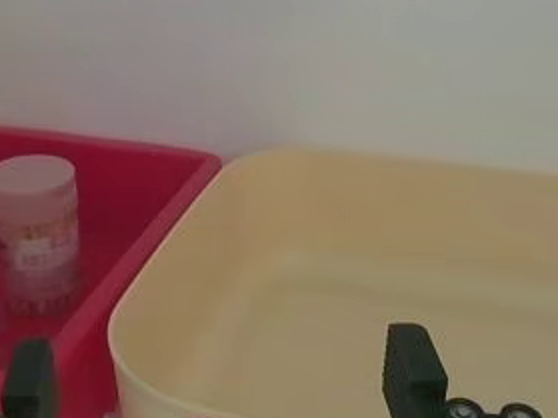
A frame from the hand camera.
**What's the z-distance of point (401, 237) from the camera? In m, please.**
About 0.475 metres

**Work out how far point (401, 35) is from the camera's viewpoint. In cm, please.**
About 43.5 centimetres

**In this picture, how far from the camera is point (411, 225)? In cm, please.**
About 47.1 centimetres

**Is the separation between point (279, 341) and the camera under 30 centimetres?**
No

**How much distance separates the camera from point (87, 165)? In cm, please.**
About 49.0 centimetres

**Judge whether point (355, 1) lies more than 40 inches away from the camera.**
No

